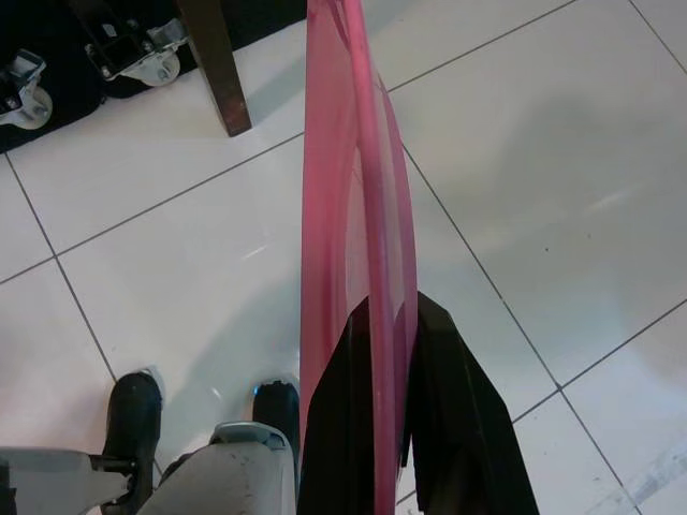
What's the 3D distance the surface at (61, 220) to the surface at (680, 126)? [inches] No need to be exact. approximately 45 in
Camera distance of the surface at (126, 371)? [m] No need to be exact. approximately 0.65 m
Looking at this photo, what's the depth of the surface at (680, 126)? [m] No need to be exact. approximately 0.84 m
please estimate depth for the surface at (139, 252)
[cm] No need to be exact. approximately 68 cm
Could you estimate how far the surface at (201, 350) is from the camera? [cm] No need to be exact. approximately 66 cm
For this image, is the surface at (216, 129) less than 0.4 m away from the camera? no
